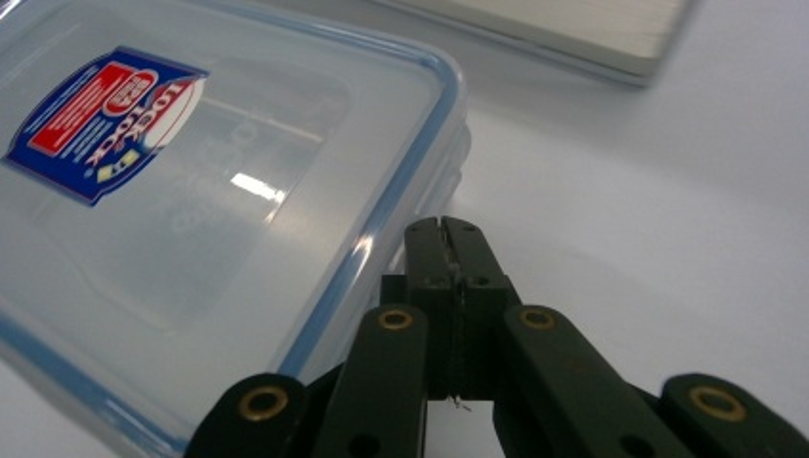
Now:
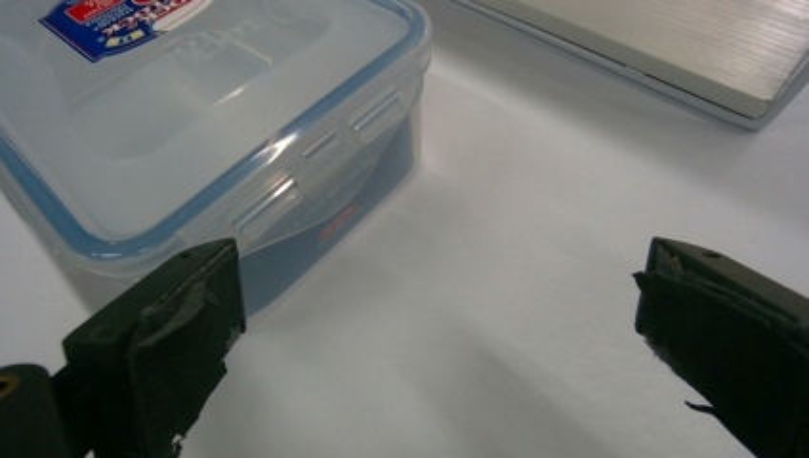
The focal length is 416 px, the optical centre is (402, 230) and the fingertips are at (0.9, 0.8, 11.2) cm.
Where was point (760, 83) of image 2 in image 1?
[643, 40]
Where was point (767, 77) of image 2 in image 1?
[649, 32]
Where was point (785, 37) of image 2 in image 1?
out of view
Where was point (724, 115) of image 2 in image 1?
[616, 76]
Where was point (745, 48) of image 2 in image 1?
[626, 5]
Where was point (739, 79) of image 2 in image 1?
[624, 39]
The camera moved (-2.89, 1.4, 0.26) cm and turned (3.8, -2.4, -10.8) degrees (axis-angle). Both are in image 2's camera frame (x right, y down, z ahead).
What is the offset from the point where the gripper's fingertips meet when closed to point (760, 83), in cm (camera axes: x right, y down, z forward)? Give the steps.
Same point in image 1: (643, 40)
Lens distortion: small
Without the rotation = (643, 40) rotated by (-3.8, 2.4, 10.8) degrees = (690, 117)
Shift in x = 690 - 760 = -70 px
Pixels from centre = 690 - 402 = 288 px
Depth = (focal length * move right - pixels from centre * move ahead) / shift = (416 * (-2.89) - 288 * 0.26) / (-70) = (-1202.24 - 74.88) / (-70) = -1277.12 / (-70) = 18.2 cm
Right of the camera ~ 15.8 cm
Down from the camera ~ -6.5 cm
From the fingertips = (right, down, depth) - fingertips = (15.8, -6.5, 18.2) - (0.9, 0.8, 11.2) = (14.9, -7.3, 7.0) cm
Between the fingers? no
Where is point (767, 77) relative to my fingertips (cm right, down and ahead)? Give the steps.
Same point in image 1: (649, 32)
Lens distortion: small
Without the rotation = (649, 32) rotated by (-3.8, 2.4, 10.8) degrees = (697, 111)
Shift in x = 697 - 767 = -70 px
Pixels from centre = 697 - 402 = 295 px
Depth = (focal length * move right - pixels from centre * move ahead) / shift = (416 * (-2.89) - 295 * 0.26) / (-70) = (-1202.24 - 76.7) / (-70) = -1278.94 / (-70) = 18.3 cm
Right of the camera ~ 16.2 cm
Down from the camera ~ -6.8 cm
From the fingertips = (right, down, depth) - fingertips = (16.2, -6.8, 18.3) - (0.9, 0.8, 11.2) = (15.3, -7.6, 7.1) cm
Between the fingers? no
